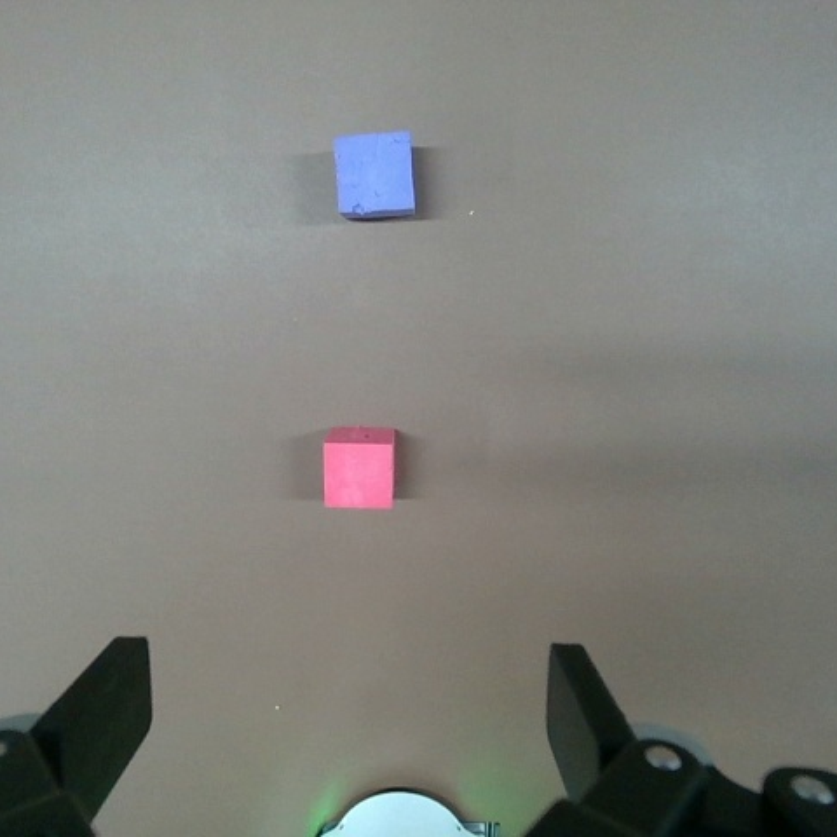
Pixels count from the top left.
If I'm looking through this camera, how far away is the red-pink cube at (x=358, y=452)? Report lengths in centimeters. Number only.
58.3

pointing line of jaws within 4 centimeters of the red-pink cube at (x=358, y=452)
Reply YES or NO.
YES.

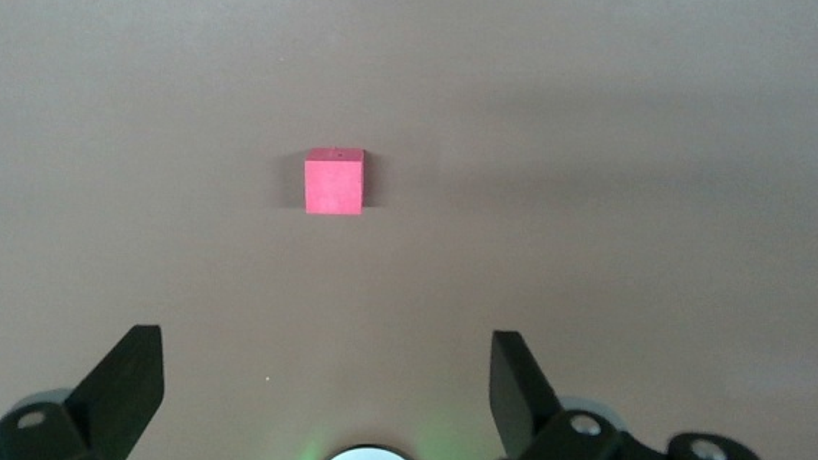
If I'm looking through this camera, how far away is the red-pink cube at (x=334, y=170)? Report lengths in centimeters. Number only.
58.7

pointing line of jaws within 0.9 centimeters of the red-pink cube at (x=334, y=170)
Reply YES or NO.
NO.

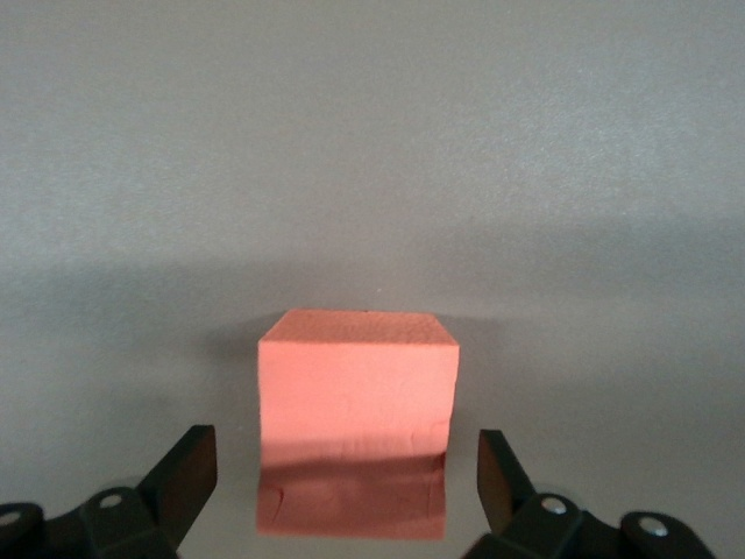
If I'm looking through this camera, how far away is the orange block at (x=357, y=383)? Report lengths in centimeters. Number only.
13.0

